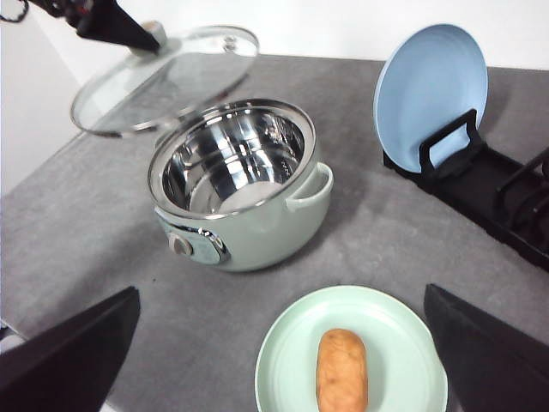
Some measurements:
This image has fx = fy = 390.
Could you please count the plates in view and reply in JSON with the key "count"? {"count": 2}
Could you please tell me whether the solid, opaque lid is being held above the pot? A lid is being held above the pot, but it is see-through rather than opaque.
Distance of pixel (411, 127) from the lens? 57.0 cm
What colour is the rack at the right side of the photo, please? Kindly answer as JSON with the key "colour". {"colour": "black"}
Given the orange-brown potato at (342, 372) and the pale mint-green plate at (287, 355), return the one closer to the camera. The orange-brown potato
